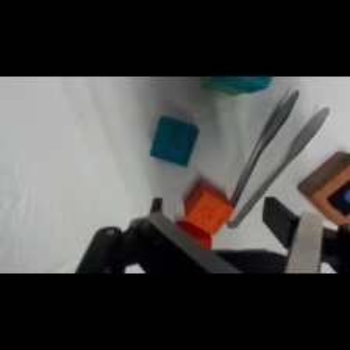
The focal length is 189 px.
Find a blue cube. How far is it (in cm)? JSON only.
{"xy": [174, 141], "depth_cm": 25.8}
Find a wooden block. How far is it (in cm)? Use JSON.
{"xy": [331, 188], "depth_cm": 28.2}
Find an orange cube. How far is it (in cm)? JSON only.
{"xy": [206, 210], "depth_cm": 28.8}
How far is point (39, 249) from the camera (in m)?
0.373
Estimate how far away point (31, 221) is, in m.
0.354
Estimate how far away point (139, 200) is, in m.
0.338
